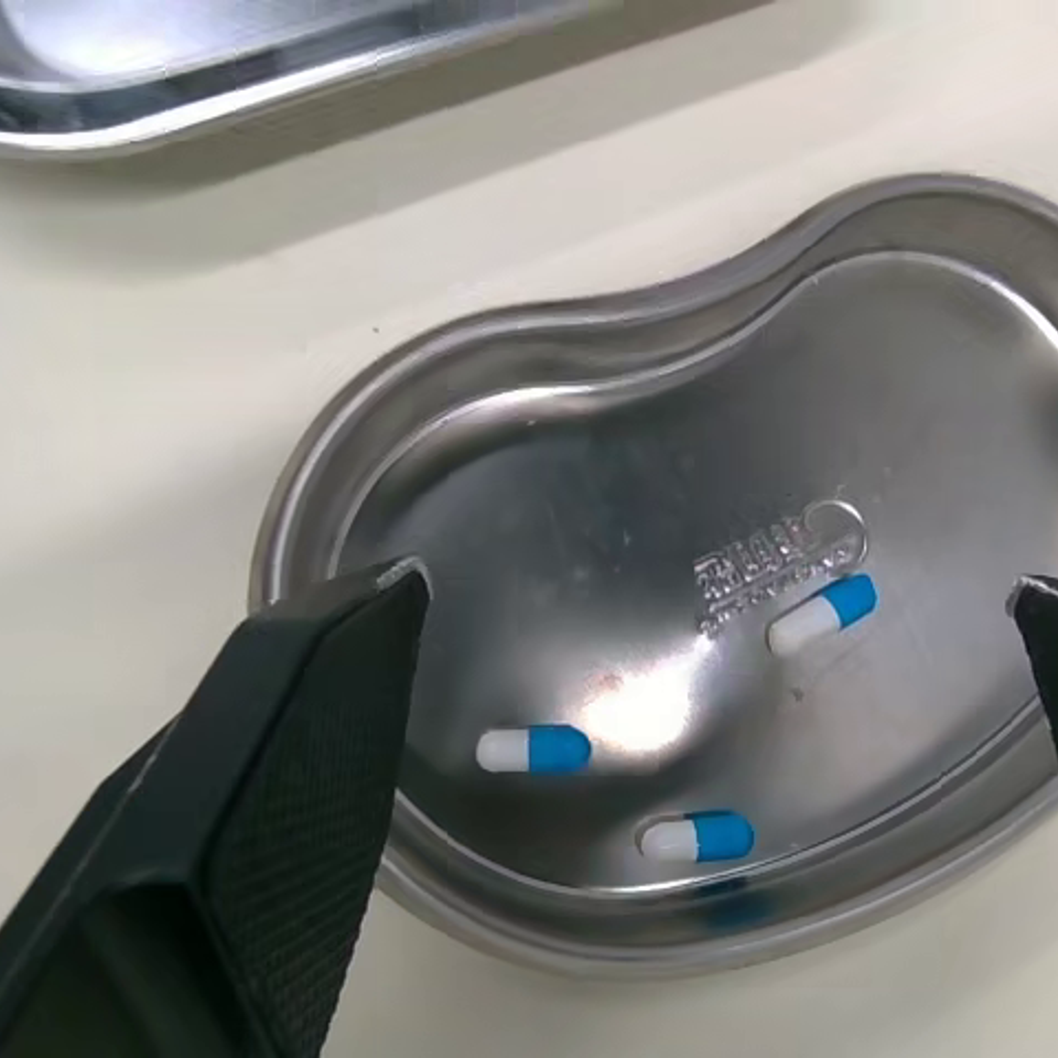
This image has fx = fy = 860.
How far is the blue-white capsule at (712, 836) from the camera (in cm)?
14.6
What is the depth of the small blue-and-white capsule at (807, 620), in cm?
16.8
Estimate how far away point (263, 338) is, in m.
0.15
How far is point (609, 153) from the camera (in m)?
0.17
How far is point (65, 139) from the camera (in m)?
0.13
